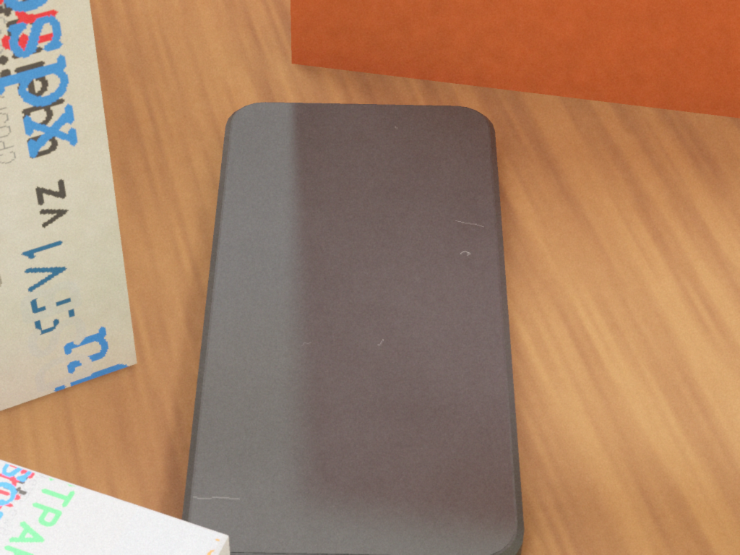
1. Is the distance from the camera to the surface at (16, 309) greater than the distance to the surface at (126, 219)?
No
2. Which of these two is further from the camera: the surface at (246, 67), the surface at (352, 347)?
The surface at (246, 67)
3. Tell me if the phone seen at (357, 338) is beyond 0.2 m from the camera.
Yes
